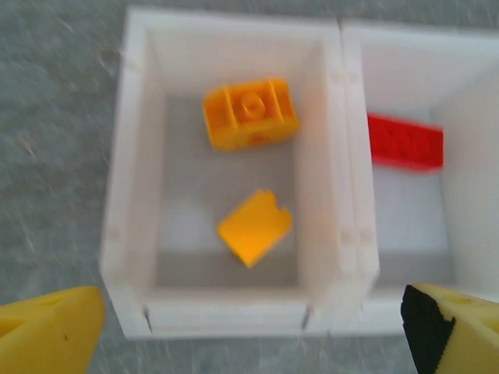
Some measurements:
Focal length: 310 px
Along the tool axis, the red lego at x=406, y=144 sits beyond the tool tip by 15 cm.
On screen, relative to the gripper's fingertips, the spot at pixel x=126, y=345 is lower.
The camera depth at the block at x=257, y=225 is 19 cm.
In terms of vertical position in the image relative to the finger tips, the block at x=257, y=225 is further up.
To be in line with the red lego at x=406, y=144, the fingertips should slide 11 cm to the right.
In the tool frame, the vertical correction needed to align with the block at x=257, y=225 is 3 cm down.
